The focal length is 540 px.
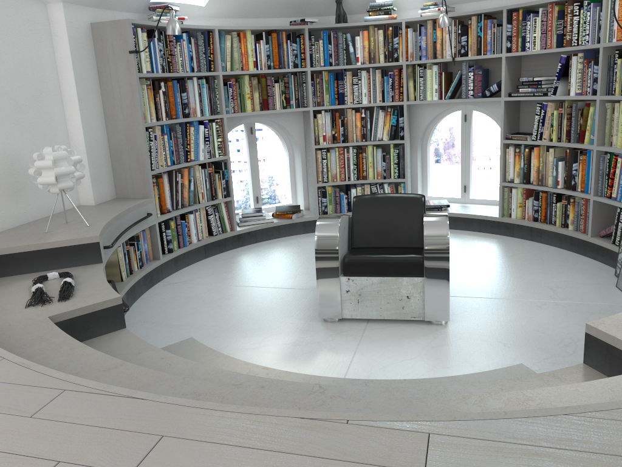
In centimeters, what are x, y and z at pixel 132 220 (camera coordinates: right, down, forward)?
(-134, 2, 403)

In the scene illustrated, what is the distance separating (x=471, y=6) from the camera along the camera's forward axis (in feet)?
16.9

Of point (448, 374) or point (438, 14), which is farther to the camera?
point (438, 14)

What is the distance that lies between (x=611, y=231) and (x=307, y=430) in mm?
3734

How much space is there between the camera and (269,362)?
3.02 meters

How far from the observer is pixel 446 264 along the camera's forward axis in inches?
127

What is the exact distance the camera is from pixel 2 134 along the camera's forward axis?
3.50 metres

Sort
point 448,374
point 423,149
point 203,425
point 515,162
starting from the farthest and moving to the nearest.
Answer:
point 423,149 → point 515,162 → point 448,374 → point 203,425

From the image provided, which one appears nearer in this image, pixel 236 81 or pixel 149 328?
pixel 149 328

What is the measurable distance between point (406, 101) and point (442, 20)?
861 millimetres

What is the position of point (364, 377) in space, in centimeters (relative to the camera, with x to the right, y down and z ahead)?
(28, 83, 280)

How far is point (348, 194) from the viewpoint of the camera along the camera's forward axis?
5637 mm

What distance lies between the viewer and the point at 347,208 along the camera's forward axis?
565 centimetres

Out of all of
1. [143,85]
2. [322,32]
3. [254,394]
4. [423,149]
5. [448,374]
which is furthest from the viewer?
[423,149]

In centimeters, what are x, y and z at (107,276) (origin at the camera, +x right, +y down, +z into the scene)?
(-149, 44, 396)

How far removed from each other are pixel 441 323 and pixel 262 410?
219cm

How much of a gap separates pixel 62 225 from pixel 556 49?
398cm

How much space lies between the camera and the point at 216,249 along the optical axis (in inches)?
199

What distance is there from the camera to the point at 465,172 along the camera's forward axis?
5.67 m

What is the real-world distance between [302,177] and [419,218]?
7.70 feet

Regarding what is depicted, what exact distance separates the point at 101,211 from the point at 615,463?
359 centimetres

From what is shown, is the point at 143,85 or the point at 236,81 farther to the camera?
the point at 236,81

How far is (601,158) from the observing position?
4.14m
